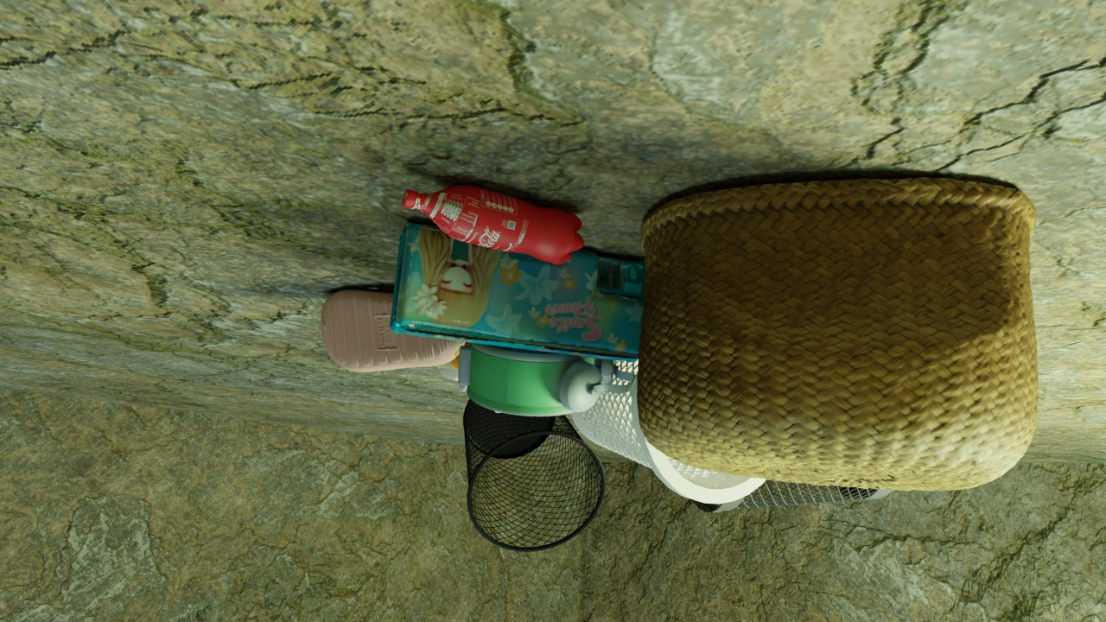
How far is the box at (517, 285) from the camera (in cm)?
69.0
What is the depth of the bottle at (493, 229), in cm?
59.1
